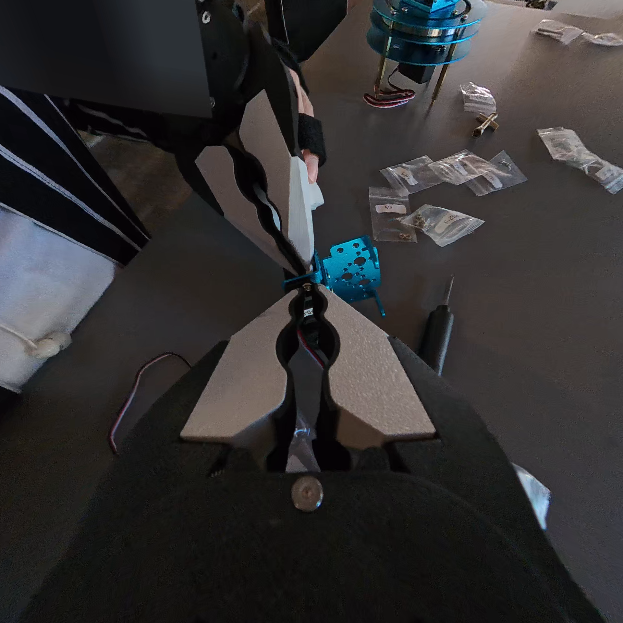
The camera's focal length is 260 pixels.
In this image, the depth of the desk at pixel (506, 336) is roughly 198 mm.
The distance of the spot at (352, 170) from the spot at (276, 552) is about 306 mm.
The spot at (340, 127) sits 311 mm from the camera.
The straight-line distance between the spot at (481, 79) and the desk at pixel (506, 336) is 381 mm.
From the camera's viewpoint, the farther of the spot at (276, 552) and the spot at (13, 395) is the spot at (13, 395).
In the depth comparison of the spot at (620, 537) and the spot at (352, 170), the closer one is the spot at (620, 537).
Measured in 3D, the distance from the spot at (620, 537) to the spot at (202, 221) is 362 mm.
